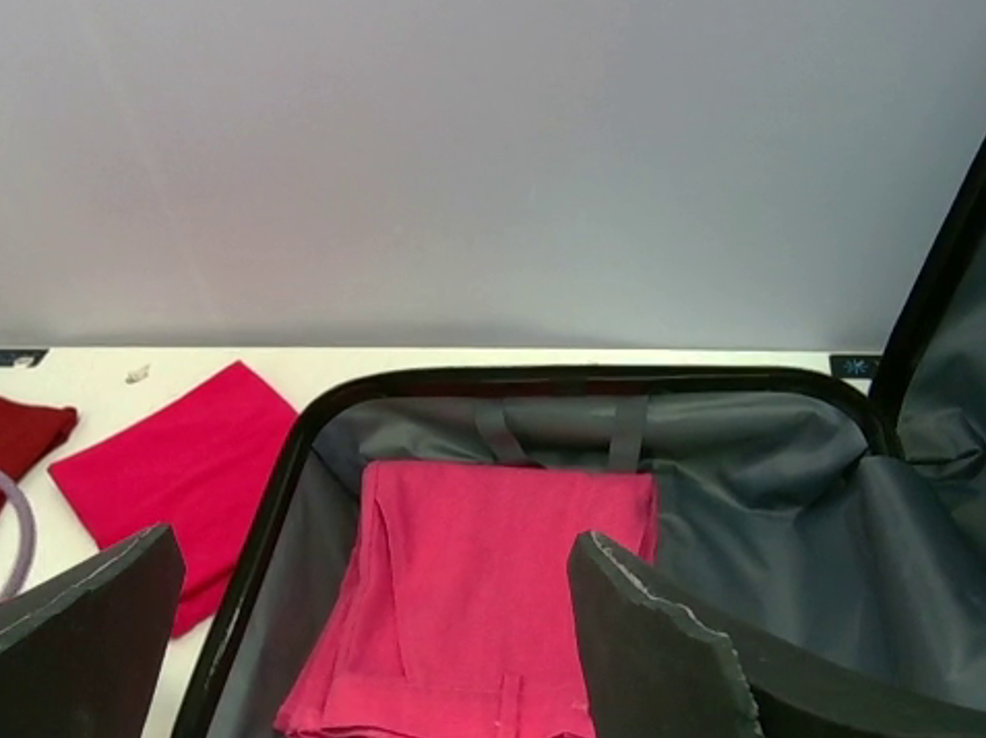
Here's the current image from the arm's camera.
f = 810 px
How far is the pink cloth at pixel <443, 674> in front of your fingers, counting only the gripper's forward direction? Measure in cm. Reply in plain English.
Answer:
Ignoring sideways offset, the pink cloth at pixel <443, 674> is ahead of the fingertips along the gripper's axis by 14 centimeters.
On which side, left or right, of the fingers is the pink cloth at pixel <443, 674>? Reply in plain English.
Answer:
Relative to the end effector, the pink cloth at pixel <443, 674> falls on the right.
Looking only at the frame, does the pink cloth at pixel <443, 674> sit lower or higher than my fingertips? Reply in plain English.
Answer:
The pink cloth at pixel <443, 674> is lower in the frame.
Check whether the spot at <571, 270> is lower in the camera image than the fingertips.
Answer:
No.
